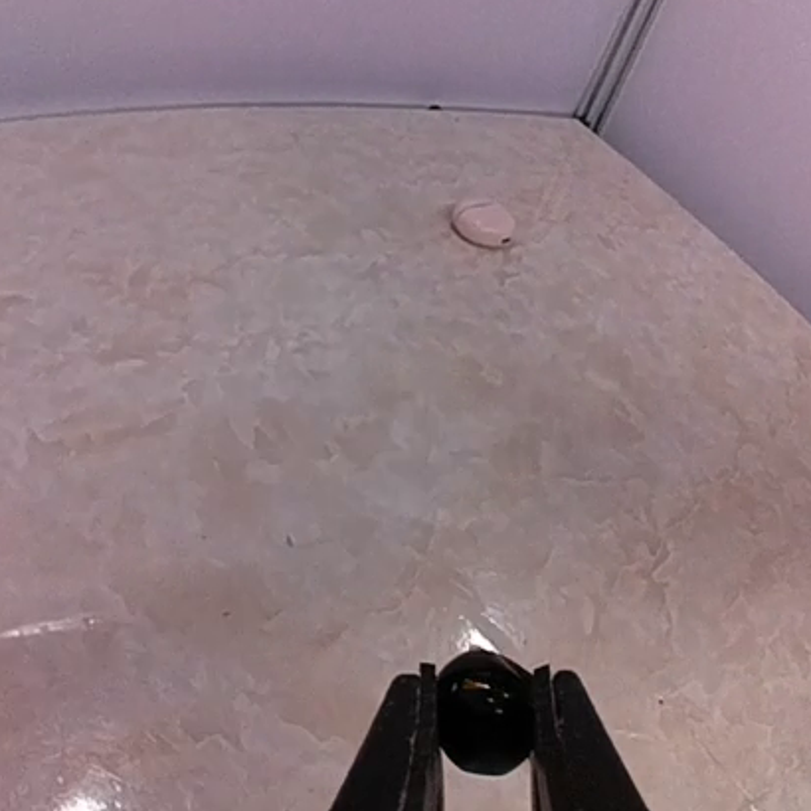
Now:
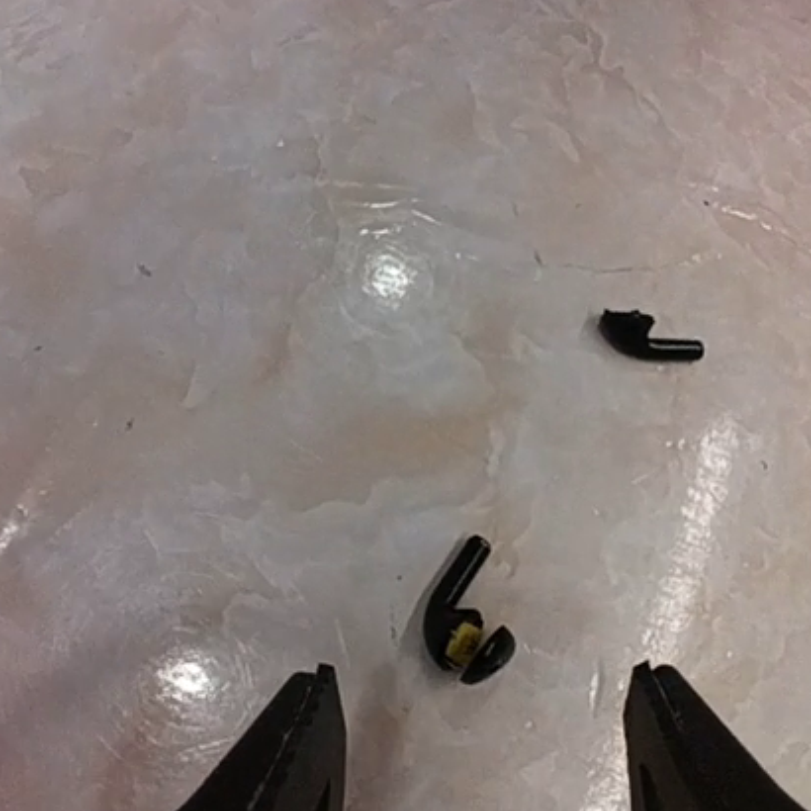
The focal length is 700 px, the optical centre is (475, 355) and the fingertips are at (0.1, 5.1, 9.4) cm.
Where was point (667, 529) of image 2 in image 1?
out of view
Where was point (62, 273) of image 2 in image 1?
[243, 506]
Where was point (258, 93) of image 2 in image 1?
[419, 480]
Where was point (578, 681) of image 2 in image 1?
out of view
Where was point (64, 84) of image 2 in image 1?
[312, 390]
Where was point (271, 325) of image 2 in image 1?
[338, 619]
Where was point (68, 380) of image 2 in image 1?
[207, 566]
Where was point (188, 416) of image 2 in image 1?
[260, 633]
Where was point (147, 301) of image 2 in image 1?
[279, 559]
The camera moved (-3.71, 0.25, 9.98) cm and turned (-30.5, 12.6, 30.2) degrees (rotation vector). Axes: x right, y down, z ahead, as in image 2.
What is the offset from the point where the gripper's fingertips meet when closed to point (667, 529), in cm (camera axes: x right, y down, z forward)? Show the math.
Same point in image 1: out of view, so can't triangulate
Depth by eye: about 17.7 cm
Right of the camera: about 5.1 cm
Down from the camera: about 4.6 cm
From the fingertips = (right, down, depth) - fingertips = (5.1, 4.6, 17.7) - (0.1, 5.1, 9.4) = (5.0, -0.5, 8.3) cm
Between the fingers? no
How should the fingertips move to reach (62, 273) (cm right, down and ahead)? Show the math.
Same point in image 1: (243, 506)
Lens distortion: too large to triangulate
Depth by eye: about 17.4 cm
Right of the camera: about -11.7 cm
Down from the camera: about -2.3 cm
From the fingertips = (right, down, depth) - fingertips = (-11.7, -2.3, 17.4) - (0.1, 5.1, 9.4) = (-11.8, -7.4, 8.0) cm
Between the fingers? no
